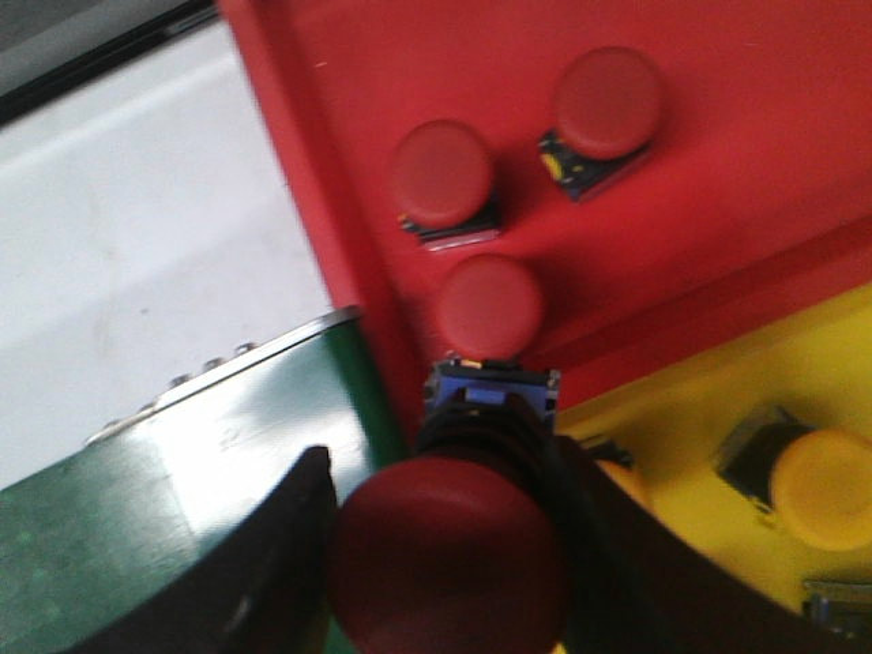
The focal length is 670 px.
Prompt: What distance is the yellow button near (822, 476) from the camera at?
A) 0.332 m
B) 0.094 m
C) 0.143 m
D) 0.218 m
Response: D

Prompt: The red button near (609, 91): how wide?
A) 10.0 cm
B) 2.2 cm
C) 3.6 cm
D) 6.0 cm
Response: C

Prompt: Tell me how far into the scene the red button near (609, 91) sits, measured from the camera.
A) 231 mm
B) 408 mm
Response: A

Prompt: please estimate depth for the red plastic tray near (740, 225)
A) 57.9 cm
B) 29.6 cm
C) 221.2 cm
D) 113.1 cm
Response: B

